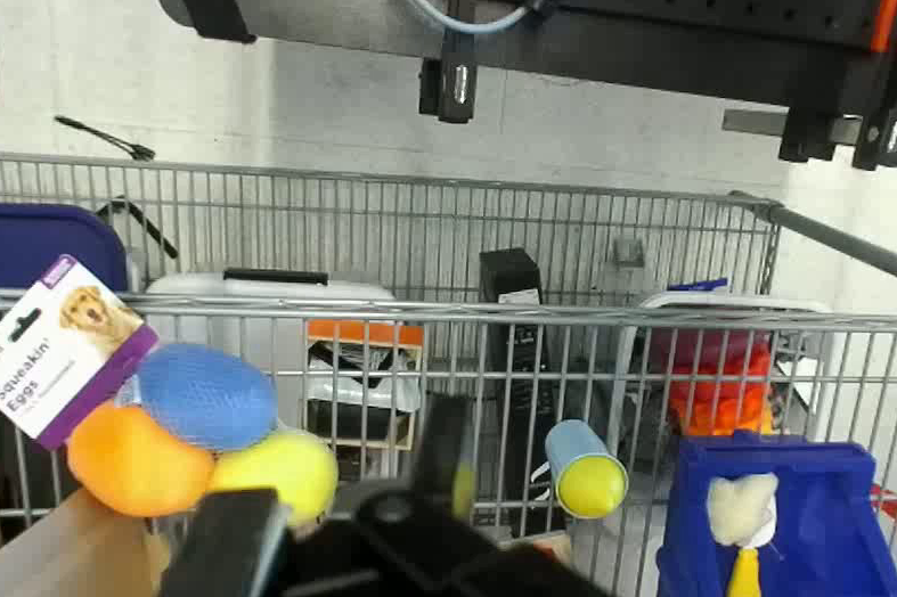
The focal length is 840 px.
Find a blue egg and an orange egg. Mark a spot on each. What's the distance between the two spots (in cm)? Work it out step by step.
Blue egg: pixel (210, 399), depth: about 49.8 cm
Orange egg: pixel (144, 469), depth: about 50.3 cm
Offset across the image: about 6.0 cm
Depth offset = 50.3 - 49.8 = 0.5 cm
Total distance = sqrt(offset across the image^2 + depth offset^2) = sqrt(6.0^2 + 0.5^2) = 6.0 cm
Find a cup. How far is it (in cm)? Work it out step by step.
Pixel: (589, 475)
Opposite edges: (556, 491), (606, 449)
Span in the image = sqrt((606 - 556)^2 + (491 - 449)^2) = 65 px
Actual span: about 4.4 cm
Depth = focal length * actual span / span in the image = 840 * 4.4 / 65 = 56.9 cm
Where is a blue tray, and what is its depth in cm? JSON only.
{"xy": [828, 564], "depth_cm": 62.4}
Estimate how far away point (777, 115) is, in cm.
65.0
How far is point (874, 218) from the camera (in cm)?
143.8
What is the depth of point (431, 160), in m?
1.24
